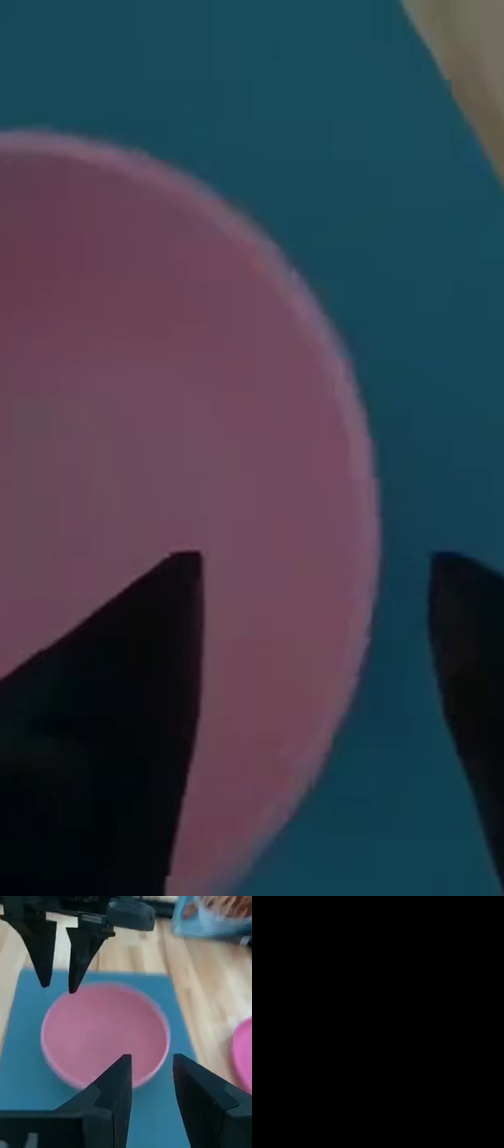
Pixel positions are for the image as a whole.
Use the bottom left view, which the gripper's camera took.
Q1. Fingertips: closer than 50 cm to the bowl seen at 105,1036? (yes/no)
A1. Yes.

